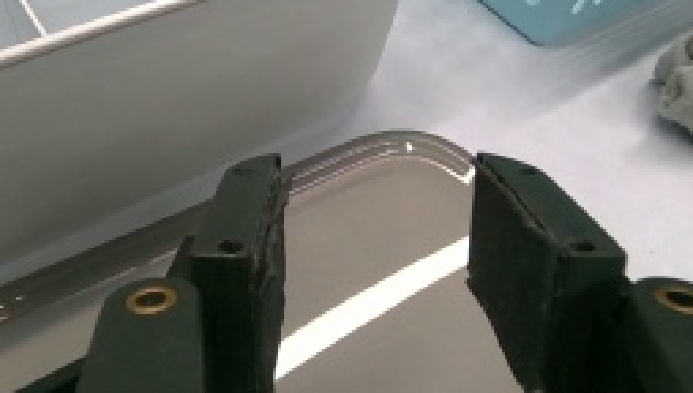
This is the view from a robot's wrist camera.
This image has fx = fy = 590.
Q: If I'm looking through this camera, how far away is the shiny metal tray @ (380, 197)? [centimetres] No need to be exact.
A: 20 cm.
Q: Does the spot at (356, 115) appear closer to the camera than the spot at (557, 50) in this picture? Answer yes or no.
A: Yes.
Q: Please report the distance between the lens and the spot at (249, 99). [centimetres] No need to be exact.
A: 18 cm.
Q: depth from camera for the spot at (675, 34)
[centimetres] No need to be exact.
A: 29 cm.
